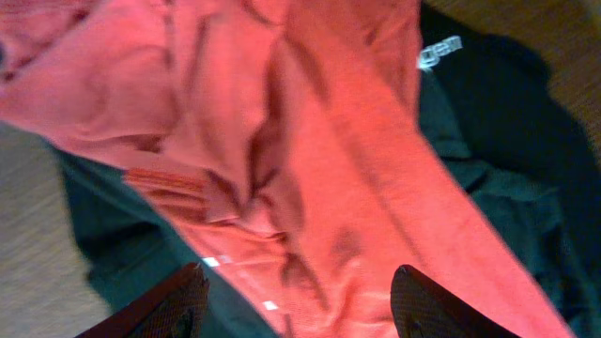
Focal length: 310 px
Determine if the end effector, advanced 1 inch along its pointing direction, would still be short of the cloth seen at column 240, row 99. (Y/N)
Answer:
Y
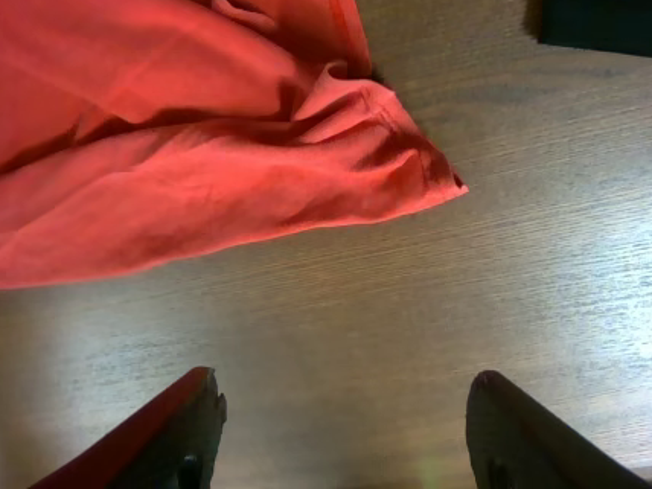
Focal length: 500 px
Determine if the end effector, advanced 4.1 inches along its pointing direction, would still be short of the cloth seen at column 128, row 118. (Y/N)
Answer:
Y
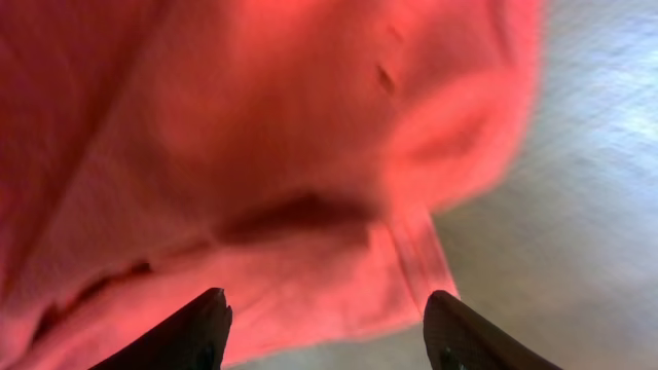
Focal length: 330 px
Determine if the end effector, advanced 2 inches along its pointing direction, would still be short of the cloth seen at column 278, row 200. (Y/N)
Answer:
N
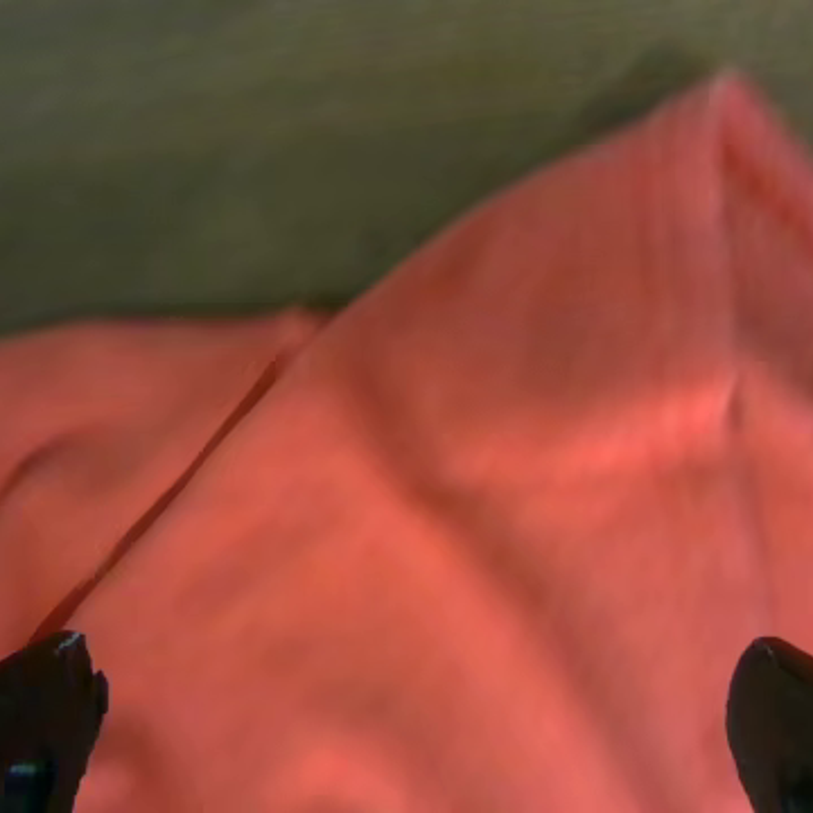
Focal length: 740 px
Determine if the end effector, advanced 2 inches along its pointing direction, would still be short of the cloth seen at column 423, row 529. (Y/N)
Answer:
Y
